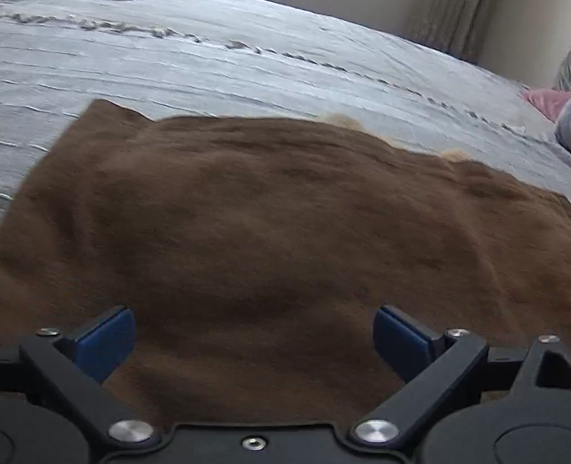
Measured from the camera, the surface at (x=530, y=85) is 176.4 centimetres away.
The z-distance from the camera to the surface at (x=89, y=76) is 44.5 centimetres.
The camera depth at the surface at (x=303, y=275) is 22.7 centimetres.
The camera depth at the surface at (x=286, y=414) is 17.8 centimetres.
The surface at (x=13, y=181) lies at roughly 26.9 centimetres from the camera.
The picture puts the surface at (x=520, y=7) at a depth of 181.5 centimetres.
The z-distance from the camera to the surface at (x=8, y=184) is 26.5 centimetres.
Between the surface at (x=286, y=414) and the surface at (x=13, y=181), the distance is 25.8 centimetres.
